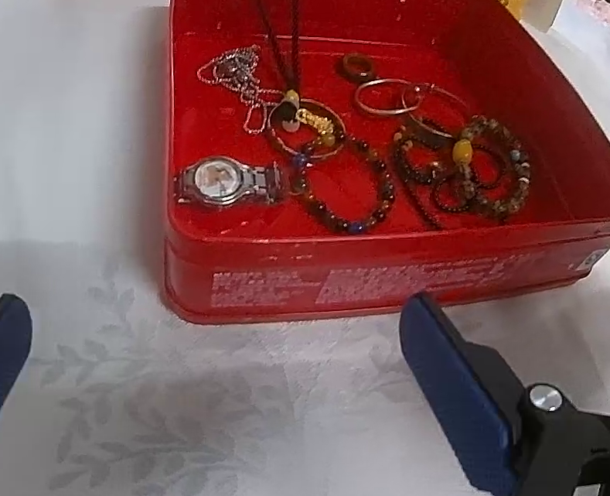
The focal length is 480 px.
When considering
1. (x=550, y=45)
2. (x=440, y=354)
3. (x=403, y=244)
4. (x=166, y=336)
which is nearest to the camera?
(x=440, y=354)

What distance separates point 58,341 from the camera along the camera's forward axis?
0.184 metres

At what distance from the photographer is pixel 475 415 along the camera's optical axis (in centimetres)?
8.4

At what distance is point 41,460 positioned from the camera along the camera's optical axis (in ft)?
0.513

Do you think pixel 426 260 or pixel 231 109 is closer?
pixel 426 260

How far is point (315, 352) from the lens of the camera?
0.690 feet

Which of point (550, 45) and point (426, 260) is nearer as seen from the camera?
point (426, 260)

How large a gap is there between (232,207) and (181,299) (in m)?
0.067

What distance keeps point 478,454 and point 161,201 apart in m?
0.198

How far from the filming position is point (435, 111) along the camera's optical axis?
323mm

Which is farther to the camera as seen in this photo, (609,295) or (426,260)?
(609,295)

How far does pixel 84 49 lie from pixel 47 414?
9.76 inches

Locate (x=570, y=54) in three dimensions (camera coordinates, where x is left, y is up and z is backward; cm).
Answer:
(-31.3, 19.9, -44.9)

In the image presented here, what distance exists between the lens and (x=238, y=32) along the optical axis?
32.3 cm

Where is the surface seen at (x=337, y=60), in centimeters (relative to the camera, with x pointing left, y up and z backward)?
(-2.7, 13.7, -33.4)

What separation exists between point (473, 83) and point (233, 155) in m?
0.211

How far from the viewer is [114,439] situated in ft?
0.556

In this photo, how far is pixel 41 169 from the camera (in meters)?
0.228

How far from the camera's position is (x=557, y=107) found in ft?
0.904

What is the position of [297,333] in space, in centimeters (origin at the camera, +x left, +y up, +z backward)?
(0.3, -3.9, -21.4)

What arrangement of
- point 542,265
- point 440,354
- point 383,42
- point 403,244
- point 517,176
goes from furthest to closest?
point 383,42 > point 517,176 > point 542,265 > point 403,244 > point 440,354

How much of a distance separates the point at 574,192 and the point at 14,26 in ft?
1.383

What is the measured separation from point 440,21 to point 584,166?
0.172 meters
